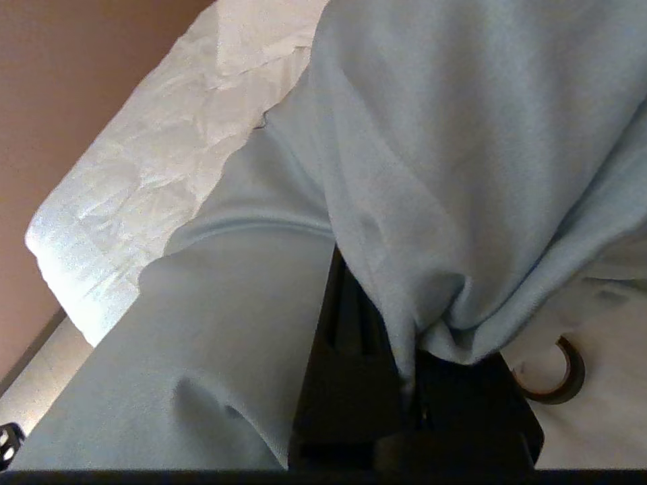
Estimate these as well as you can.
1. Who's closer to the camera, the spot at (17, 228) or the spot at (273, 51)?
the spot at (273, 51)
2. Please tell me the depth of the spot at (160, 237) as seen from the camera.
30.4 inches
3. Camera-to-spot at (166, 214) range?
32.2 inches
